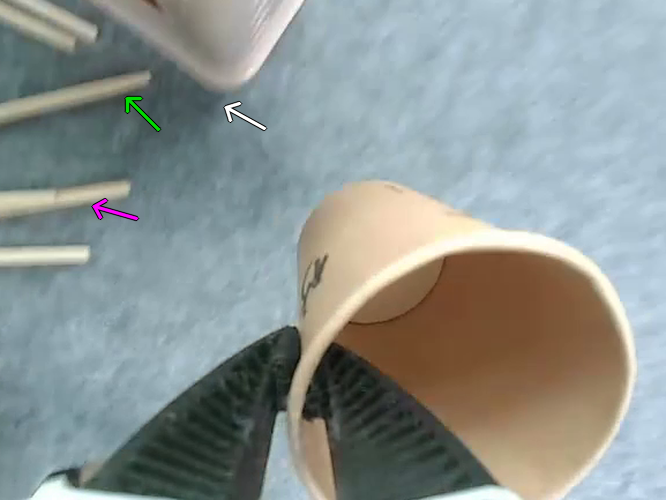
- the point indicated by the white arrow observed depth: 0.245 m
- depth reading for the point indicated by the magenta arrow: 0.239 m
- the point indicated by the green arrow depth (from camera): 0.235 m
